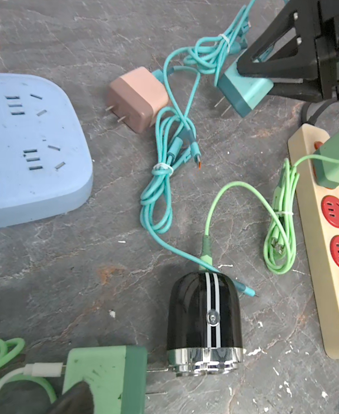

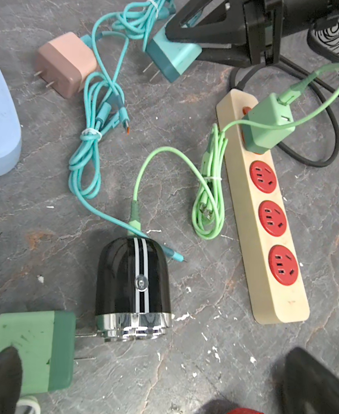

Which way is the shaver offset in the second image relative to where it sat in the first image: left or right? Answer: Left
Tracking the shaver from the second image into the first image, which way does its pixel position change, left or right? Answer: Right
